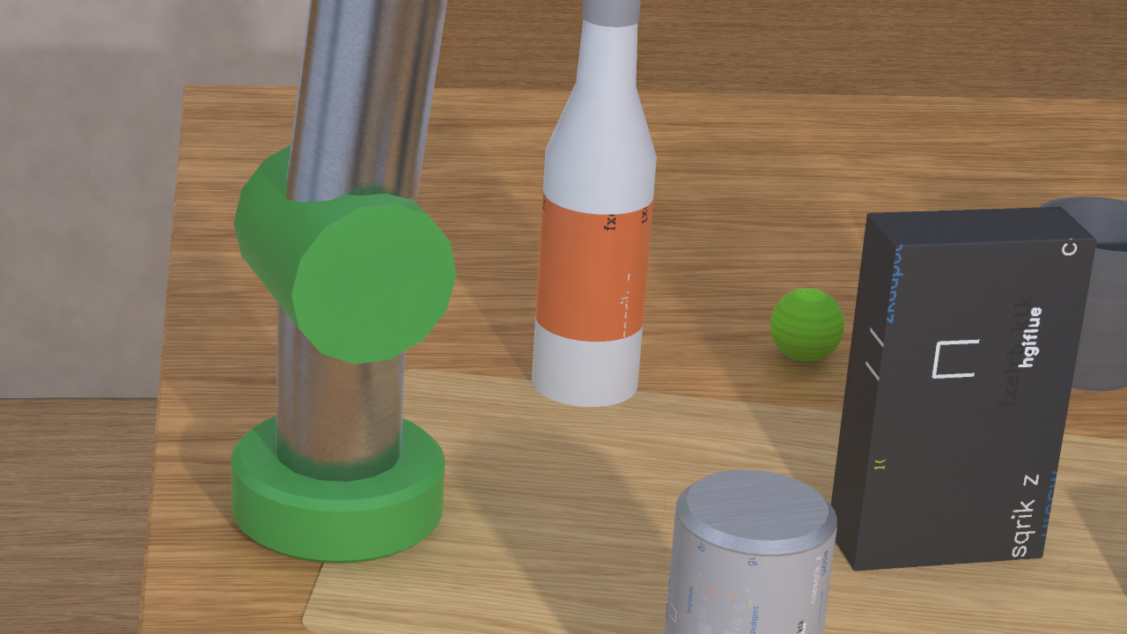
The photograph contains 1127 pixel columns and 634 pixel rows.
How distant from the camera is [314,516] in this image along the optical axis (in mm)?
1098

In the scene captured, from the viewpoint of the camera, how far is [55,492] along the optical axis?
2.504m

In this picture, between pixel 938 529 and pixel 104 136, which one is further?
pixel 104 136

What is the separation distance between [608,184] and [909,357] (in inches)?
8.36

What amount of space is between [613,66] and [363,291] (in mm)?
225

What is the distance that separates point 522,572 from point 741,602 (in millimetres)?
210

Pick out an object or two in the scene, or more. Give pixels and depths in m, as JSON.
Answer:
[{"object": "bottle", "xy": [596, 222], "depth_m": 1.231}, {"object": "box", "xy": [958, 385], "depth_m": 1.101}]

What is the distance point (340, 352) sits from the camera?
1.068 m

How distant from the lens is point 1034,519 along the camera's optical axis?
114.5 centimetres

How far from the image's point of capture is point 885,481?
1116 millimetres

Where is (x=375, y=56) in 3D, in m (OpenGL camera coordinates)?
(-0.084, 0.116, -1.029)

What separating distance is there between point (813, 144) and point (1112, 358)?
40.5cm

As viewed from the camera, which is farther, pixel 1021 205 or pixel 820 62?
pixel 820 62

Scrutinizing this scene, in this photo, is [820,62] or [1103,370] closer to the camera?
[1103,370]

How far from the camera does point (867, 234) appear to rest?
3.597 ft

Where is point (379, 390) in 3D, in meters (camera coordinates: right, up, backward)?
(-0.087, -0.035, -1.103)

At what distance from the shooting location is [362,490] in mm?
1108

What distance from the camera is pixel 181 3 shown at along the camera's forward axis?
2511 millimetres
